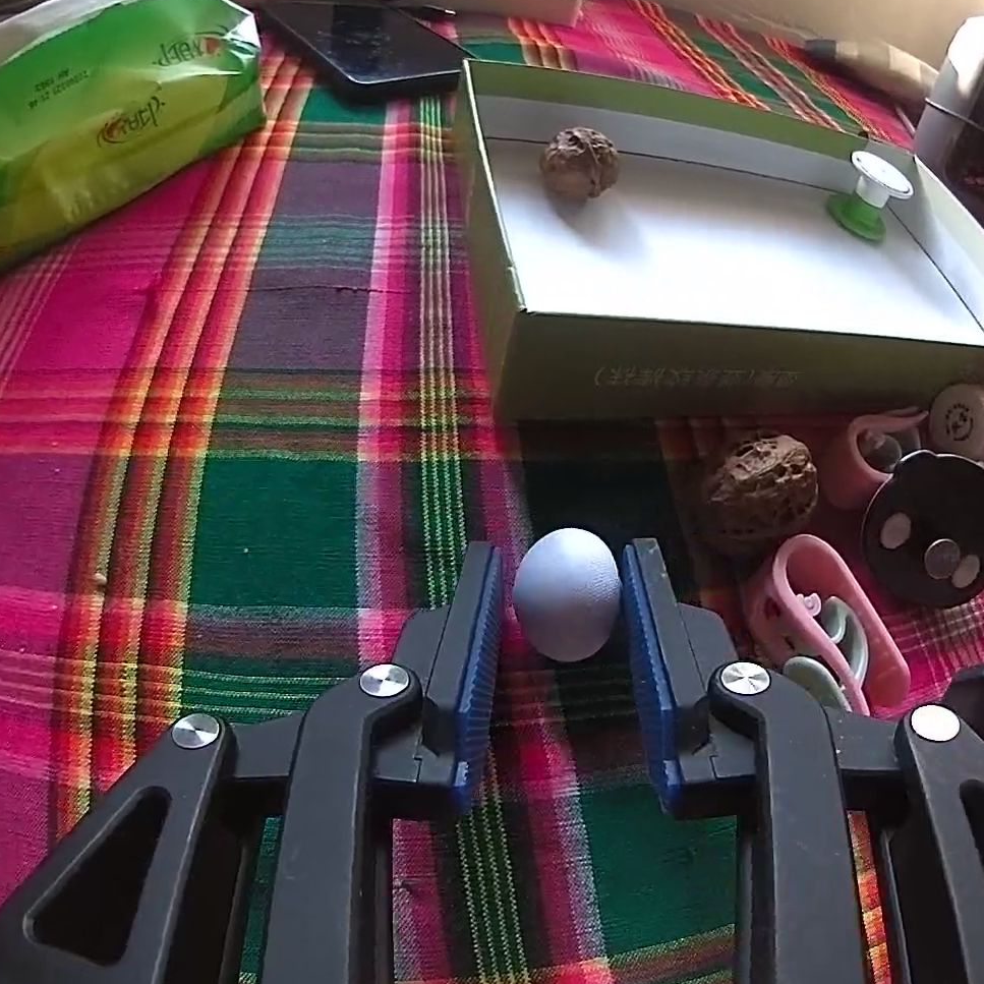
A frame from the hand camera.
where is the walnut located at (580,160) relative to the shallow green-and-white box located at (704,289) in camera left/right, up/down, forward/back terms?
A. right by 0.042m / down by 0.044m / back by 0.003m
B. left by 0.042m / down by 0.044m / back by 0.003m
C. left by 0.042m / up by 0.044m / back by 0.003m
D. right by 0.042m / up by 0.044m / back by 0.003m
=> C
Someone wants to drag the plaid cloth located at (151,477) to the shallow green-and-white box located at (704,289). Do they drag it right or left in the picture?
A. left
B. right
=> B
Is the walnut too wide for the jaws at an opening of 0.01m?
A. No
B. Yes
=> B
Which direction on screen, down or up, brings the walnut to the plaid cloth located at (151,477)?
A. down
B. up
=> A
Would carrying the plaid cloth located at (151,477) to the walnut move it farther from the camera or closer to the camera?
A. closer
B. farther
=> B
